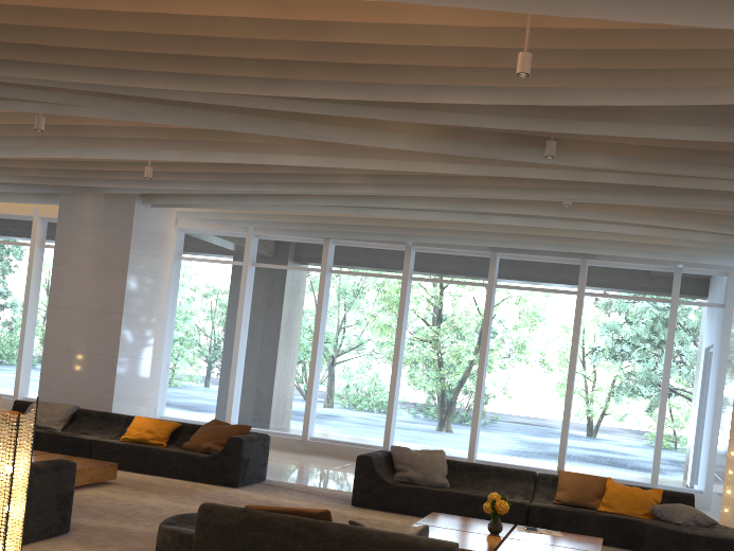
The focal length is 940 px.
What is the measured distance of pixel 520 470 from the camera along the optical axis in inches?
404

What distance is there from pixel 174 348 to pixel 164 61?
9635 millimetres

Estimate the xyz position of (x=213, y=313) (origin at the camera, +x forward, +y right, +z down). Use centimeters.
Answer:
(1612, -263, 65)

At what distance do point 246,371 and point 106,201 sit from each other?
3.76 meters

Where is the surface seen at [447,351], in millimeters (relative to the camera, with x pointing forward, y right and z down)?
(14943, 1285, 1210)

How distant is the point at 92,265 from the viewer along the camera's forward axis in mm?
13806

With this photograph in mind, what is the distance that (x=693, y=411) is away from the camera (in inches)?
545

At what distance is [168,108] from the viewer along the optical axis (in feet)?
27.1

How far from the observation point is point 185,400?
52.7 ft

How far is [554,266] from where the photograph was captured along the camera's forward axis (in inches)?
577

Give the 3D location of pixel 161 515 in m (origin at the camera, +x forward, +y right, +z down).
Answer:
(8.29, -1.85, 2.15)

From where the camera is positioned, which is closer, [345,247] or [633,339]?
[633,339]

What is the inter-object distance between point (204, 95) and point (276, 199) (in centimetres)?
479

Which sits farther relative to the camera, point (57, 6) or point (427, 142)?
point (427, 142)

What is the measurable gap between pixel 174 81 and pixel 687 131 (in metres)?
3.89

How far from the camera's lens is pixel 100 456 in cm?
1083

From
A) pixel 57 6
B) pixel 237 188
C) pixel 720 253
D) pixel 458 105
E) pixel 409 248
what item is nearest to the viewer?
pixel 57 6

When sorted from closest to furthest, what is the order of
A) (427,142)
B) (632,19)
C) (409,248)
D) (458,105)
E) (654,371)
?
(632,19), (458,105), (427,142), (654,371), (409,248)

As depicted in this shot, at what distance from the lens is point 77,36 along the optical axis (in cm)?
716

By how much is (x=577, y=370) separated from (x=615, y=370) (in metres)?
0.57

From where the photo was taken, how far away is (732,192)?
913 centimetres

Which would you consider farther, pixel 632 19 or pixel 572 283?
pixel 572 283

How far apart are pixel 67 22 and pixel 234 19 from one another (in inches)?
49.4
